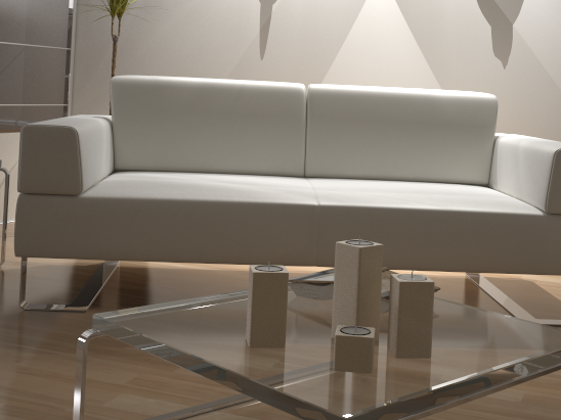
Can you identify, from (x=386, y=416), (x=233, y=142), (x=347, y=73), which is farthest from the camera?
(x=347, y=73)

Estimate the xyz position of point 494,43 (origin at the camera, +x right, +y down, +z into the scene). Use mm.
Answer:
(961, -742, 3926)

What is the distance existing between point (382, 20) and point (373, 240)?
1713mm

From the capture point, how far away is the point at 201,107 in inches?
129

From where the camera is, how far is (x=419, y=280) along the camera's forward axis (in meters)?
1.64

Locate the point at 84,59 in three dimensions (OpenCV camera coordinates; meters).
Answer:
(-1.05, -0.80, 4.76)

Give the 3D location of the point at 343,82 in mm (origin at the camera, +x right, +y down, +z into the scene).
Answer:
(299, -606, 4219)

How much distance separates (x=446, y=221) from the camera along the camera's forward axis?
2722 mm

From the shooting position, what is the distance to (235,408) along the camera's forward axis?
2098 millimetres

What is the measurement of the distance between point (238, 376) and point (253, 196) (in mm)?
1246

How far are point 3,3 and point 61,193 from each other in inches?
105

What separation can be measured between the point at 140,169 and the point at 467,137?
1.21 meters

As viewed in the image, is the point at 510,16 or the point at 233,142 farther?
the point at 510,16

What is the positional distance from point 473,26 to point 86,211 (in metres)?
2.10

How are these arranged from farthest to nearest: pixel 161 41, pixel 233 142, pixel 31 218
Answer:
pixel 161 41 > pixel 233 142 > pixel 31 218

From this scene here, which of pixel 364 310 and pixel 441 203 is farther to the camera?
pixel 441 203

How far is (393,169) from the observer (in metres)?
3.30

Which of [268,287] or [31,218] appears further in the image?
[31,218]

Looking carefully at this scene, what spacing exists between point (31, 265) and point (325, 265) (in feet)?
4.35

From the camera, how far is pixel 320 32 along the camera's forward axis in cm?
423

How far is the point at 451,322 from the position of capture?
75.2 inches

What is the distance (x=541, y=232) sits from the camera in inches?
108

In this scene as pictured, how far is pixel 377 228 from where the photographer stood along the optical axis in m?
2.71
